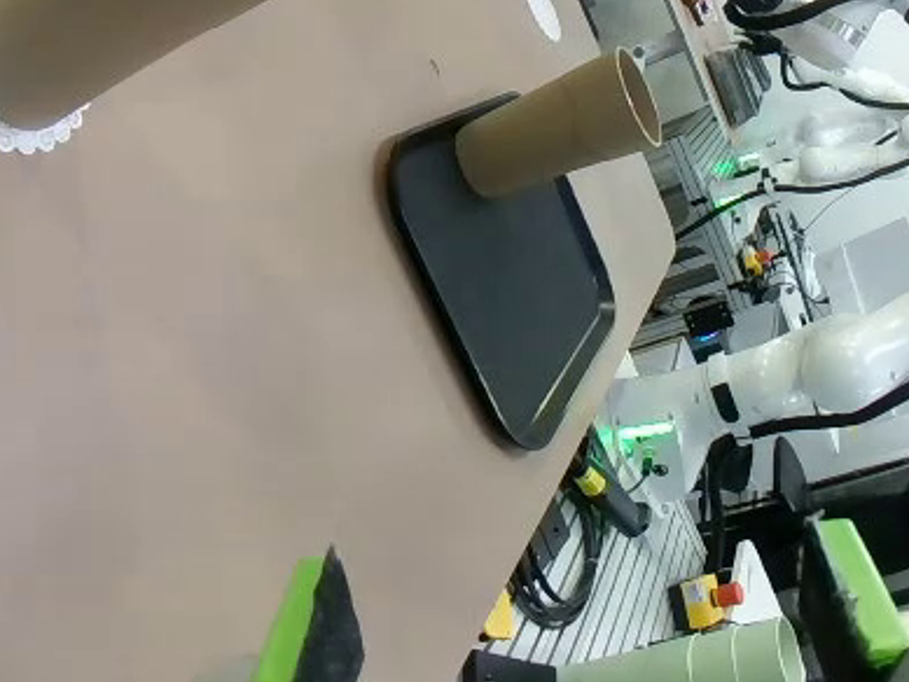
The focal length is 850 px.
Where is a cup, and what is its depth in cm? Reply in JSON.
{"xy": [592, 115], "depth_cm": 64.2}
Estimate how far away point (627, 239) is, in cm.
107.4
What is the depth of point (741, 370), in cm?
115.1
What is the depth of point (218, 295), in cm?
40.3
